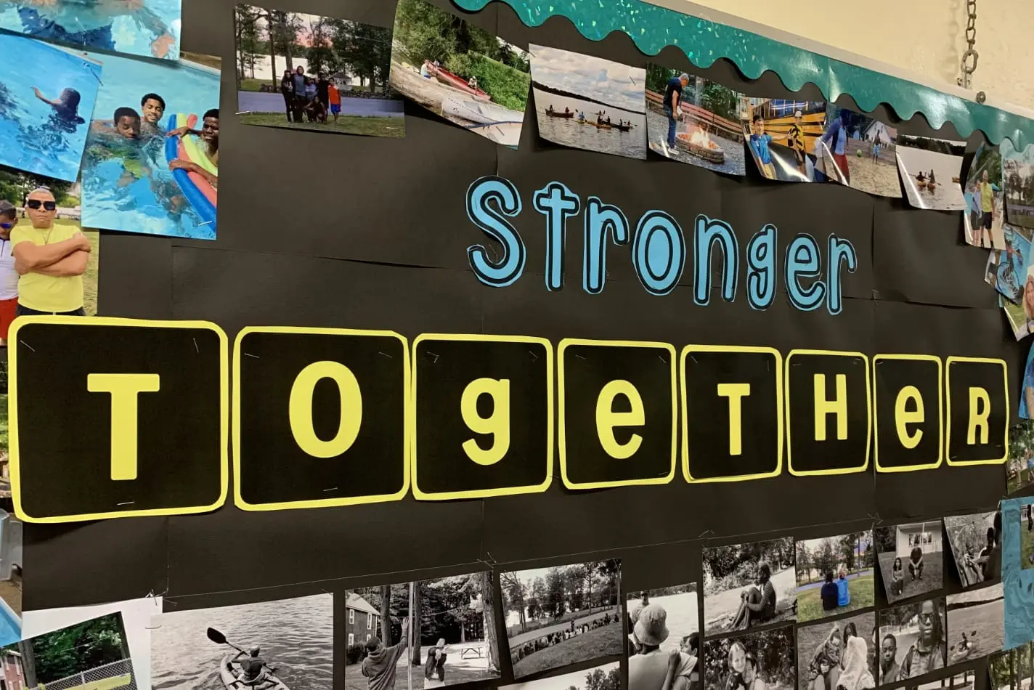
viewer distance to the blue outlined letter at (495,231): 1.25 m
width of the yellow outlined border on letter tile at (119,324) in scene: 0.20 m
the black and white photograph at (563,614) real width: 0.14 m
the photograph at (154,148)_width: 0.13 m
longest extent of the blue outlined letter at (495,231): 0.13 m
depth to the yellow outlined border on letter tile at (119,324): 1.06 m
